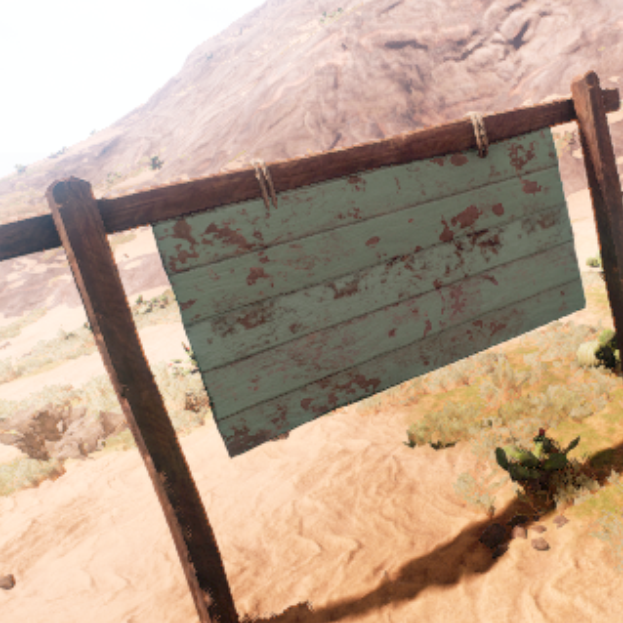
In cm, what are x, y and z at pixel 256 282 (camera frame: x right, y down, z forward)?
(-24, -14, 303)

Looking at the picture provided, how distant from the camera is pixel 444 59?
82.7ft

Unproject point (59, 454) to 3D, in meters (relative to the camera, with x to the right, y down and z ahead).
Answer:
(-2.34, 1.35, 6.35)

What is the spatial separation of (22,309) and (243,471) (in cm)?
2103

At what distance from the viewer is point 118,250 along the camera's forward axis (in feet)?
77.8

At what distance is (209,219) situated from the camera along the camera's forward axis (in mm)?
2931

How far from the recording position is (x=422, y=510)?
3797 millimetres

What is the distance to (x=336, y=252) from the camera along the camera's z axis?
10.4ft

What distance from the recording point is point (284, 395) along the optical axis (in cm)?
312

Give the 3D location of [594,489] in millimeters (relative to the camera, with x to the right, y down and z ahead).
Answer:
(1627, 1017, 3401)

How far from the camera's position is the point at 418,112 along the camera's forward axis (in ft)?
80.8

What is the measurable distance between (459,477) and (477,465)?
0.16 meters

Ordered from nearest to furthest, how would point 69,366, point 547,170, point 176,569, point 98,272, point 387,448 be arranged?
point 98,272
point 547,170
point 176,569
point 387,448
point 69,366

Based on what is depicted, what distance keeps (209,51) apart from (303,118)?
2549 cm

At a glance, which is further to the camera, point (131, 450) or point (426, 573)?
point (131, 450)

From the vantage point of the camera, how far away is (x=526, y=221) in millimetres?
3555

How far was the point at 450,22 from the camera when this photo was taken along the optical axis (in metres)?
25.5

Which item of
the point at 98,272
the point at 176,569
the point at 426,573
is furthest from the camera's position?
the point at 176,569

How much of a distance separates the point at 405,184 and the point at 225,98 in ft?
110

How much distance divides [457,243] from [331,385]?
1.06 meters

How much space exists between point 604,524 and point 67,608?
3014mm

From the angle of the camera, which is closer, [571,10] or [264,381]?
[264,381]
